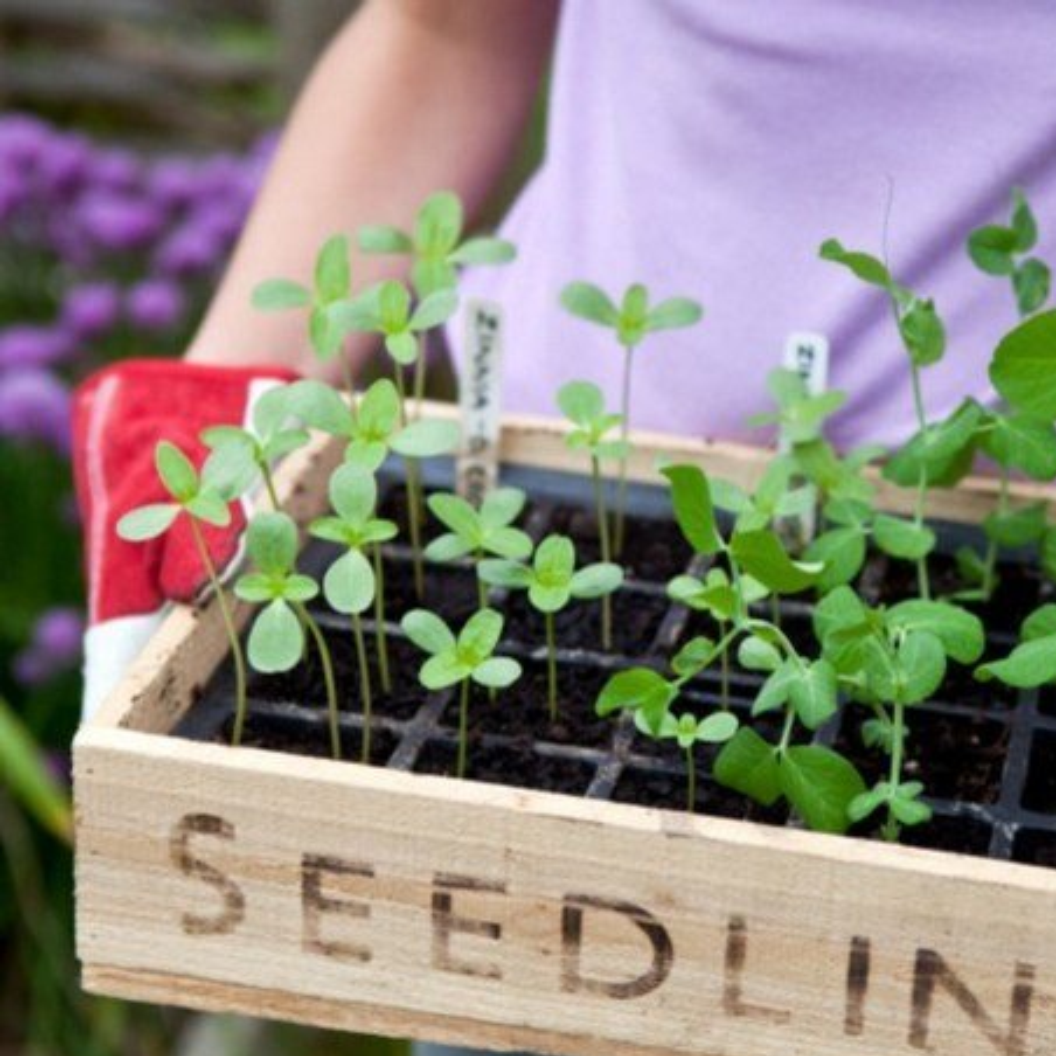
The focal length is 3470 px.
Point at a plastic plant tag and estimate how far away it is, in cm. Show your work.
Position in the image: (480, 398)
Edges: (475, 503), (484, 300)
Size in the image = √((484 − 475)² + (503 − 300)²) = 203 px
True size ≈ 7.1 cm
Depth = focal length × true size / size in the image = 3470 × 7.1 / 203 = 121.4 cm
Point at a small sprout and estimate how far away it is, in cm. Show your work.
Position in the image: (197, 512)
Edges: (167, 440), (241, 741)
Size in the image = √((241 − 167)² + (741 − 440)²) = 310 px
True size ≈ 9.6 cm
Depth = focal length × true size / size in the image = 3470 × 9.6 / 310 = 107.5 cm
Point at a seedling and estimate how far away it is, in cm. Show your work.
Position in the image: (933, 440)
Edges: (877, 258), (928, 594)
Size in the image = √((928 − 877)² + (594 − 258)²) = 340 px
True size ≈ 11.2 cm
Depth = focal length × true size / size in the image = 3470 × 11.2 / 340 = 114.3 cm
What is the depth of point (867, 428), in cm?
124.3
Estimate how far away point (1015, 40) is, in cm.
120.3
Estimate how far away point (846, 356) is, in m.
1.246
